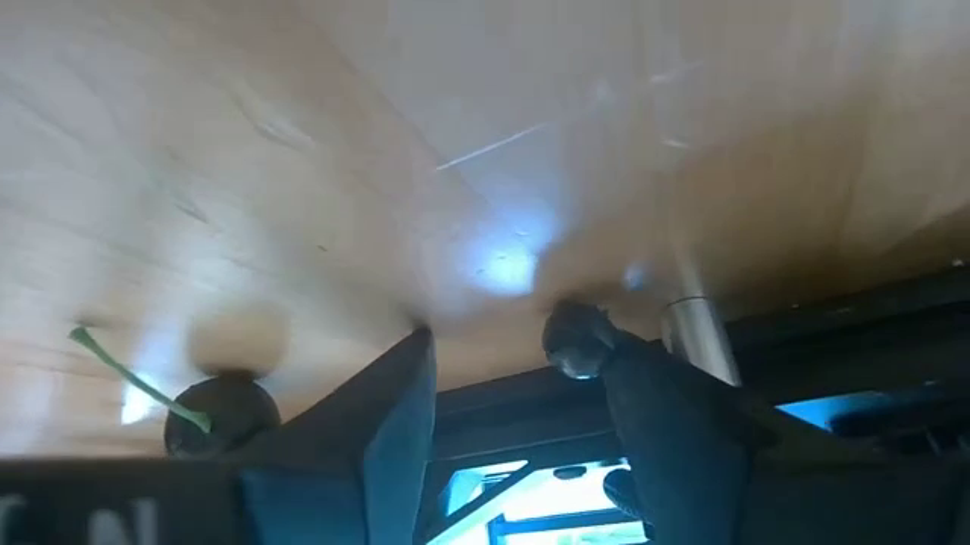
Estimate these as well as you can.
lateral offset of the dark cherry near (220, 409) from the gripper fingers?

0.072 meters left, roughly.

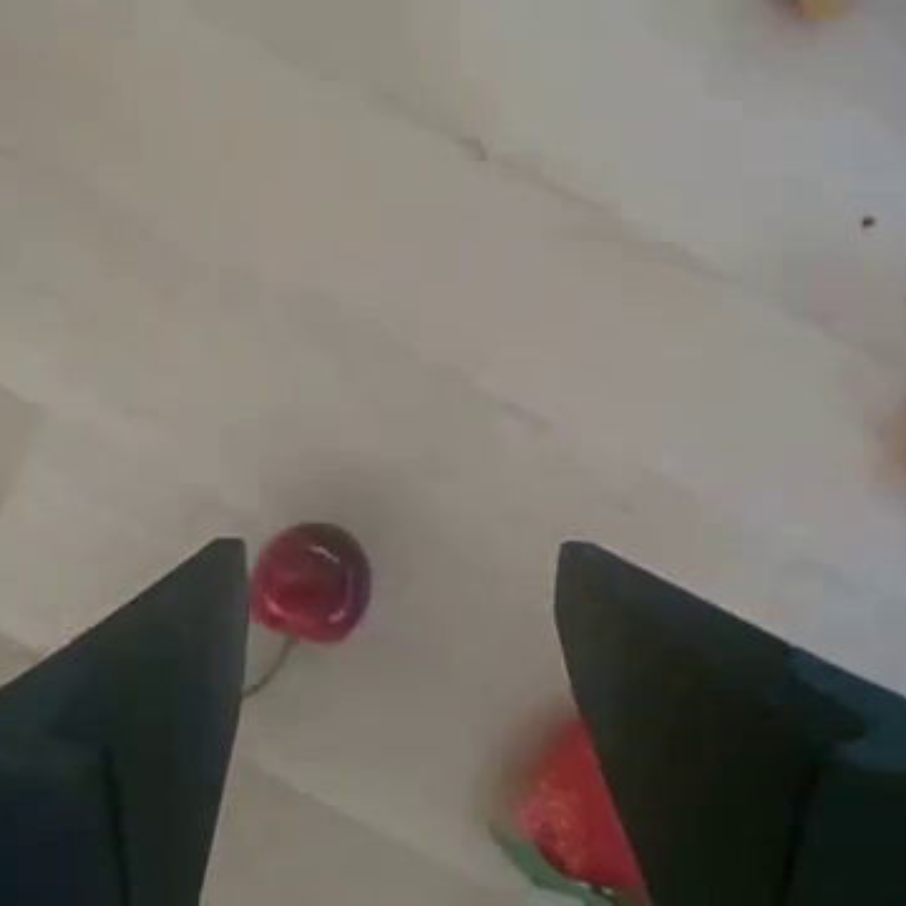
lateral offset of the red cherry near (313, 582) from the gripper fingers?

0.016 meters left, roughly.

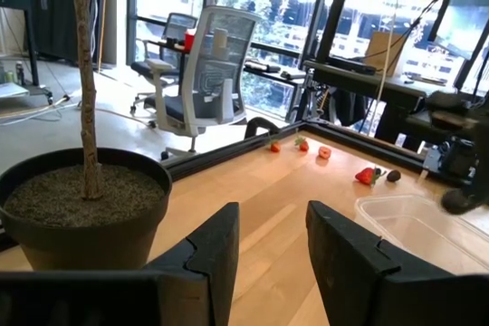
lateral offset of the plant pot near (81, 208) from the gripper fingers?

0.138 meters left, roughly.

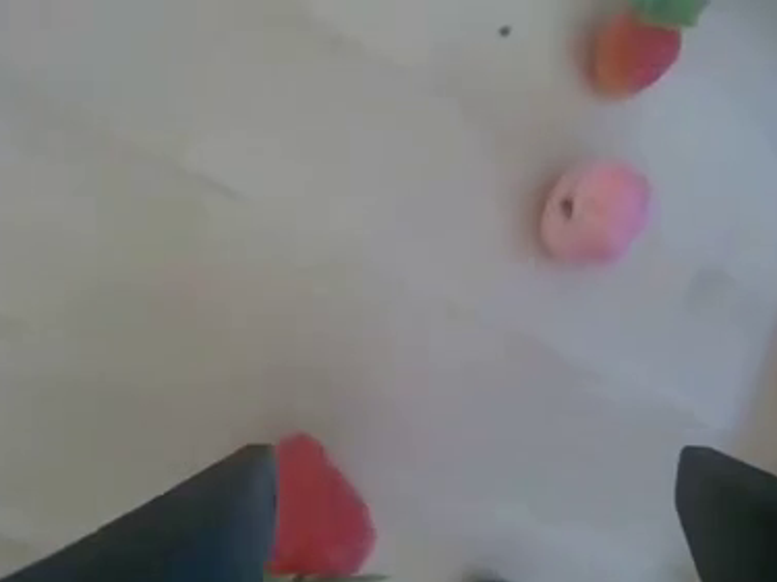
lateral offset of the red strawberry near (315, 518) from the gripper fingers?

0.039 meters left, roughly.

